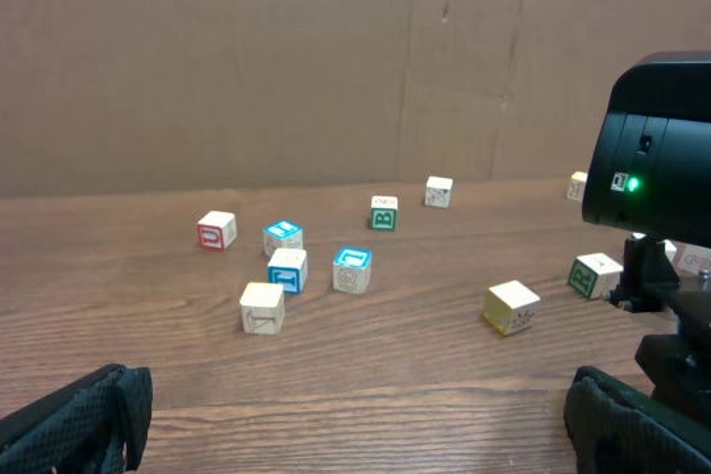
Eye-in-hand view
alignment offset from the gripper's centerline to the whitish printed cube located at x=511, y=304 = 5.4 in right, 5.0 in down
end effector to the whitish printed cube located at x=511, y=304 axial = 8.4 in
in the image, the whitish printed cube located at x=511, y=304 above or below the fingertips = above
